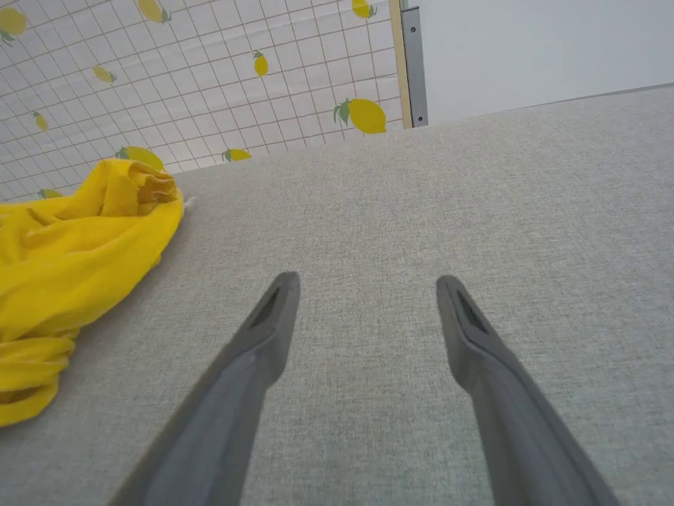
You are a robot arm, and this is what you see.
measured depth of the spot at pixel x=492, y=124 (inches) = 11
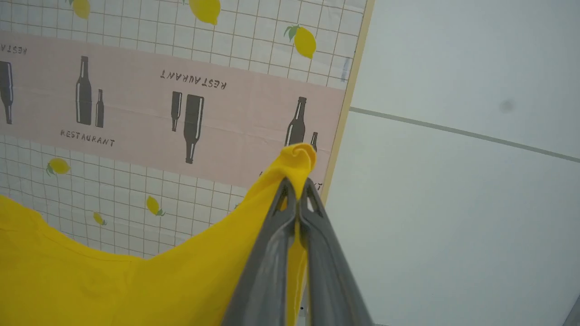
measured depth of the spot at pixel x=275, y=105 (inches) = 22
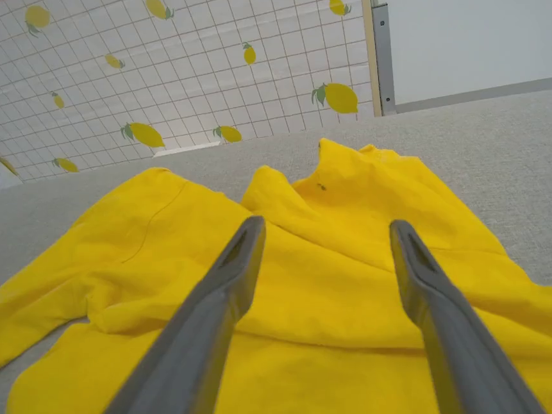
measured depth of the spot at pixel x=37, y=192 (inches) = 17
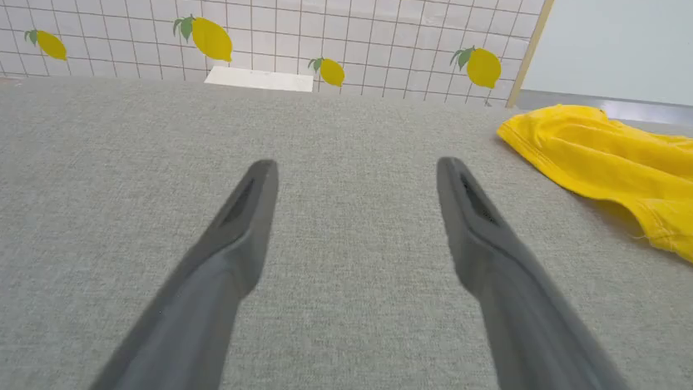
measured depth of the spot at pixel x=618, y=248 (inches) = 10
